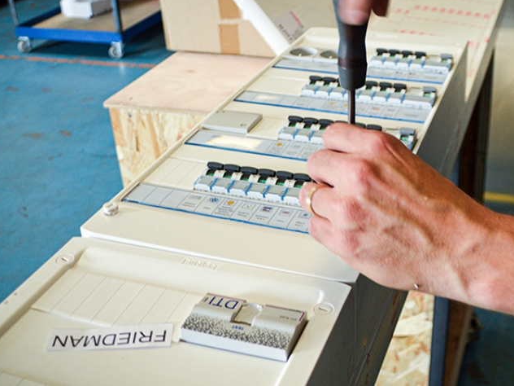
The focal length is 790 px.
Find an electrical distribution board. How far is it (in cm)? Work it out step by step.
Position in the image: (277, 151)
Opposite edges: (86, 236), (466, 45)
Apparent span = √((466 - 86)² + (236 - 45)²) = 425 px
Actual span ≈ 47.0 cm
Depth = focal length × actual span / apparent span = 790 × 47.0 / 425 = 87.4 cm
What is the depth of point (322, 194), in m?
0.66
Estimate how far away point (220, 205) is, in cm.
77.2
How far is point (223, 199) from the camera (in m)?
0.78
